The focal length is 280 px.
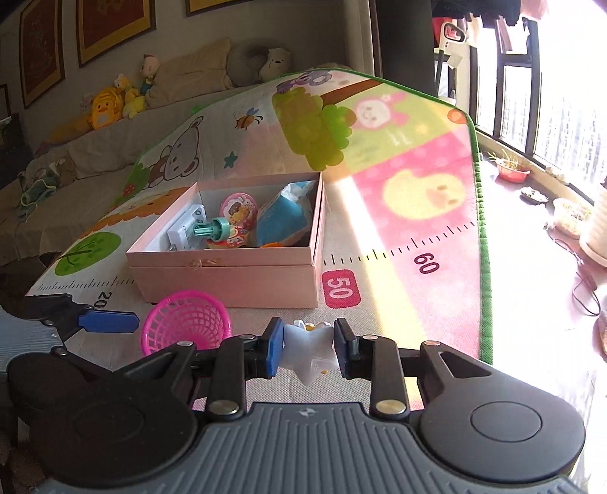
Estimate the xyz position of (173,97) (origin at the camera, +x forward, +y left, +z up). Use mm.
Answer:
(1127, 661, 783)

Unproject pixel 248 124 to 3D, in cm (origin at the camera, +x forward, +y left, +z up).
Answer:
(61.2, 14.0, 31.2)

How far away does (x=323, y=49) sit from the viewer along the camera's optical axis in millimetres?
1125

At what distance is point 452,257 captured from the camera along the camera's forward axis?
11.19 inches

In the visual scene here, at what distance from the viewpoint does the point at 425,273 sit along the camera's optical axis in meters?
0.284

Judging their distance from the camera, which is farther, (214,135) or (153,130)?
(153,130)

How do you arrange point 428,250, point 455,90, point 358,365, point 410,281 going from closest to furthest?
1. point 358,365
2. point 410,281
3. point 428,250
4. point 455,90

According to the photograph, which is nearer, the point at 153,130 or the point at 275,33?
the point at 275,33

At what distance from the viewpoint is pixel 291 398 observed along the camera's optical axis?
19.3cm

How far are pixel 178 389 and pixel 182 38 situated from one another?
5.722 feet

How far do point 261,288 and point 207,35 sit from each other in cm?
155.8

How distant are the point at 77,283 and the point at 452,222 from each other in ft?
1.802

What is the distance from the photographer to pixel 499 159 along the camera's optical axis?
7.402ft

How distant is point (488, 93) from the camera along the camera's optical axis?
2475mm

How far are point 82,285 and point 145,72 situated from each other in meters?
1.454

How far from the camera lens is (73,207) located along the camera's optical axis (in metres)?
0.927

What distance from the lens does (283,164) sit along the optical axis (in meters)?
0.560

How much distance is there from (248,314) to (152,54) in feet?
5.663

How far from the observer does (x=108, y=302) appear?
29.5 centimetres

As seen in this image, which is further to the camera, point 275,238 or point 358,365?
point 275,238

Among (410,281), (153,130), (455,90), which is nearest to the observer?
(410,281)

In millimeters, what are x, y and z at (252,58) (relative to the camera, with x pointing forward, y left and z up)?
(1112, 267, 958)

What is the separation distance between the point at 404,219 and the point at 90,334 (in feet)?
1.392
